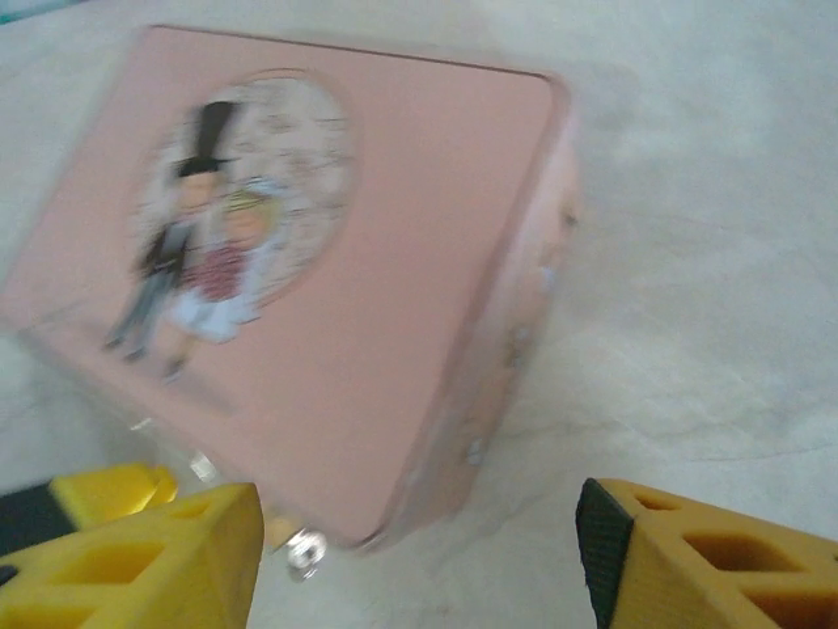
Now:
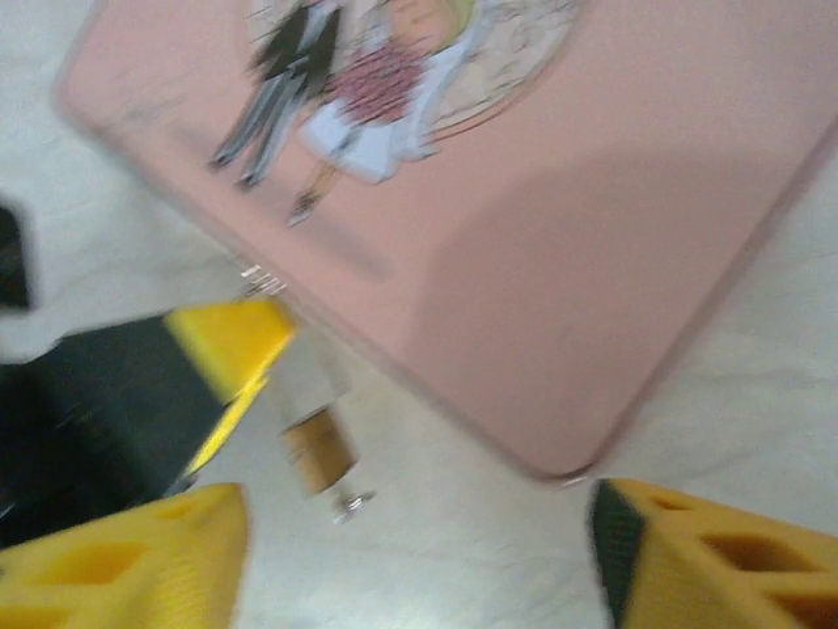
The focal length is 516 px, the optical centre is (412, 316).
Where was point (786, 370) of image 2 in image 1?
[560, 422]
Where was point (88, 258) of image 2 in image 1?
[31, 395]
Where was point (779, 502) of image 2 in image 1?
[568, 530]
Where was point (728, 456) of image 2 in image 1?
[529, 498]
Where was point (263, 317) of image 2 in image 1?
moved
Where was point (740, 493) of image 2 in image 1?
[540, 527]
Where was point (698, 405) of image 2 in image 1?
[503, 459]
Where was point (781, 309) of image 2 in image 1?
[551, 376]
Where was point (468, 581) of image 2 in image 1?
out of view
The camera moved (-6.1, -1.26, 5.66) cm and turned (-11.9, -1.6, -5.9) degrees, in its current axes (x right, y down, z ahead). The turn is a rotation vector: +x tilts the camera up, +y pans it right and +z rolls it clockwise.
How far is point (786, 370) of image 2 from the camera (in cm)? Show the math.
In image 1: (560, 422)
Lens distortion: small
With the camera's turn undone = (560, 422) rotated by (11.9, 1.6, 5.9) degrees = (566, 329)
Disparity in x = 566 − 786 = -220 px
Pixels from centre = 566 − 412 = 154 px
Depth = (focal length × move right − pixels from centre × move ahead) / disparity = (516 × (-6.1) − 154 × 5.66) / (-220) = (-3147.6 − 871.64) / (-220) = -4019.24 / (-220) = 18.3 cm
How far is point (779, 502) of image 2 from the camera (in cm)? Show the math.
In image 1: (568, 530)
Lens distortion: small
With the camera's turn undone = (568, 530) rotated by (11.9, 1.6, 5.9) degrees = (557, 429)
Disparity in x = 557 − 779 = -222 px
Pixels from centre = 557 − 412 = 145 px
Depth = (focal length × move right − pixels from centre × move ahead) / disparity = (516 × (-6.1) − 145 × 5.66) / (-222) = (-3147.6 − 820.7) / (-222) = -3968.3 / (-222) = 17.9 cm
